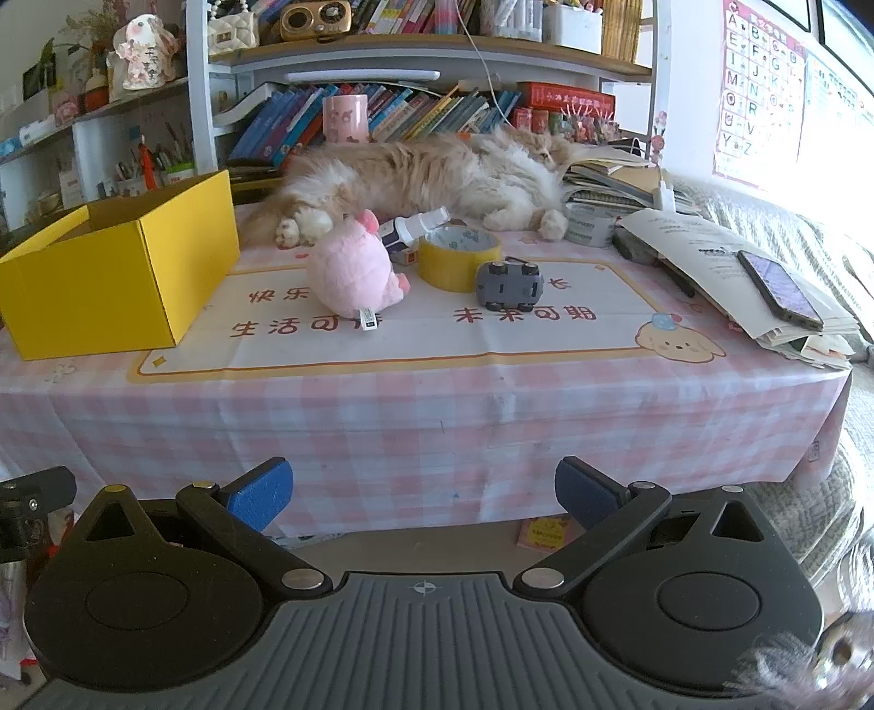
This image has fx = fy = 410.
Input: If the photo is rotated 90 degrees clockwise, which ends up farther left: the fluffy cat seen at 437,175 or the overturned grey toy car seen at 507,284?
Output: The overturned grey toy car.
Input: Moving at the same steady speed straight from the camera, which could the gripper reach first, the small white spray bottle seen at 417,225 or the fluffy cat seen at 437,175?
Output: The small white spray bottle.
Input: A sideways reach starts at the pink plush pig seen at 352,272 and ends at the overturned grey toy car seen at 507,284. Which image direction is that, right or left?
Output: Right.
